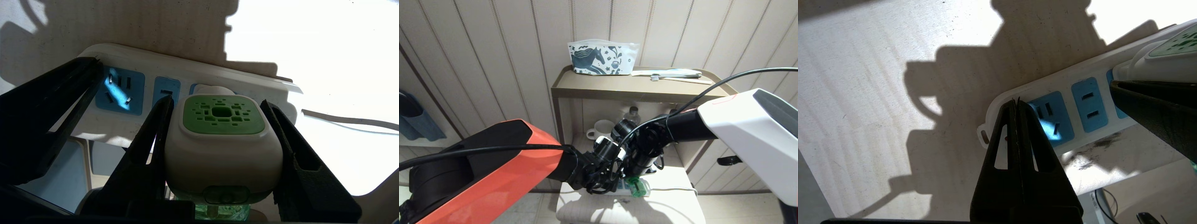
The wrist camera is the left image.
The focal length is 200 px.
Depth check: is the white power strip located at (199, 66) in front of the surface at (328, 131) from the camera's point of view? yes
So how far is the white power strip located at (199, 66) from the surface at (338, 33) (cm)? around 10.5 centimetres
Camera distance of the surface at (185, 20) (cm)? around 15.4 centimetres
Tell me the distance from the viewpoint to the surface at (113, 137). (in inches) around 7.9 inches
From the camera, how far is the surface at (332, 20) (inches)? around 5.5 inches
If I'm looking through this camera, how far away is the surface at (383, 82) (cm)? around 16.9 centimetres
